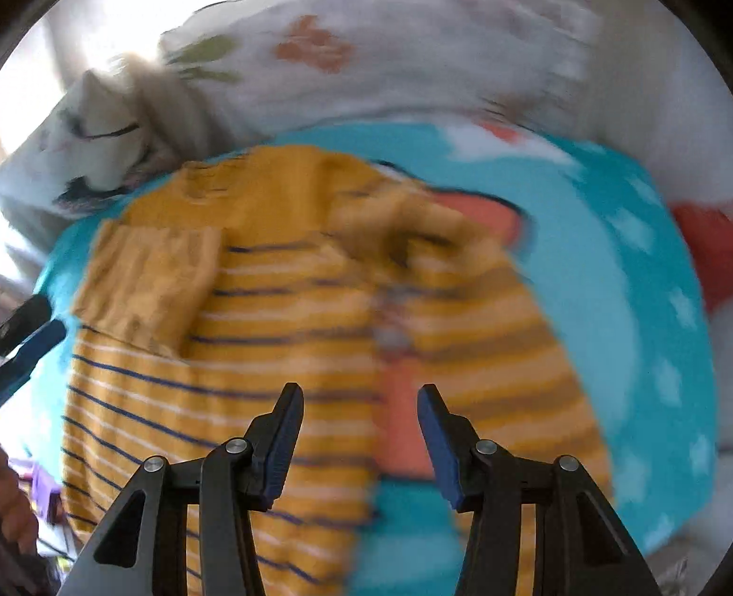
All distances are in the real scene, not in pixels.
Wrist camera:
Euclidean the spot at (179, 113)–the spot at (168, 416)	41.7 cm
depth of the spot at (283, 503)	15.3 cm
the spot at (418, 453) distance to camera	16.6 cm
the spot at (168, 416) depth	19.2 cm
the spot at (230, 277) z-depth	23.5 cm
